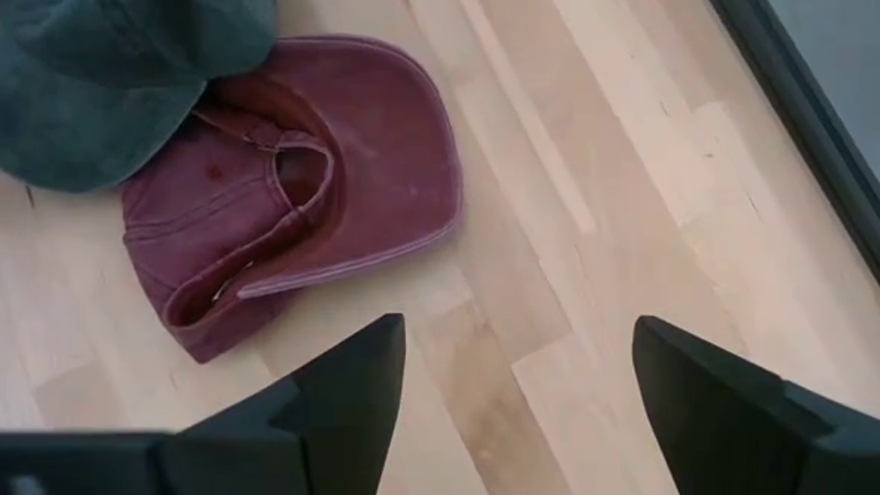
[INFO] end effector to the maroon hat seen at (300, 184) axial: 217 millimeters
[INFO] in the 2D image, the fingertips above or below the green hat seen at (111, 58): below
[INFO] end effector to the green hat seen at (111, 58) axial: 188 millimeters
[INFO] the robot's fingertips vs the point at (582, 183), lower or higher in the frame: lower
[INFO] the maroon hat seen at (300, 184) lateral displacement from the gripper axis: left 123 millimeters
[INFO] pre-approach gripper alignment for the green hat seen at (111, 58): left 208 millimeters; up 71 millimeters
